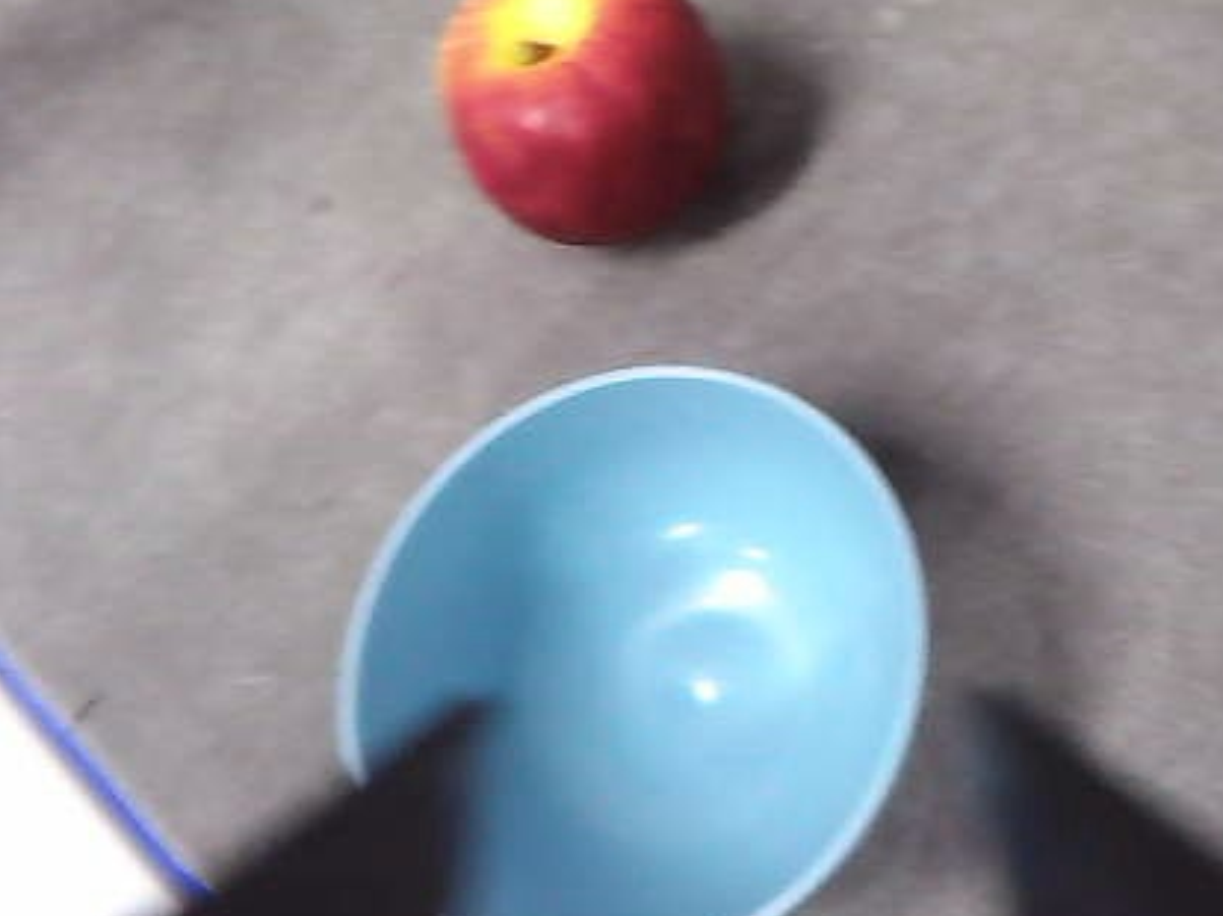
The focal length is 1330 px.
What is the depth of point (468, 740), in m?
0.125
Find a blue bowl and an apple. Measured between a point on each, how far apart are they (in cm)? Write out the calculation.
Blue bowl: pixel (666, 565), depth ≈ 31.3 cm
Apple: pixel (580, 63), depth ≈ 32.3 cm
Offset in the image plane ≈ 12.3 cm
Depth offset = 32.3 - 31.3 = 1.0 cm
Straight-line distance = √(offset in the image plane² + depth offset²) = √(12.3² + 1.0²) = 12.3 cm
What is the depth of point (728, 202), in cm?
36.6
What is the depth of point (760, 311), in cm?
34.9
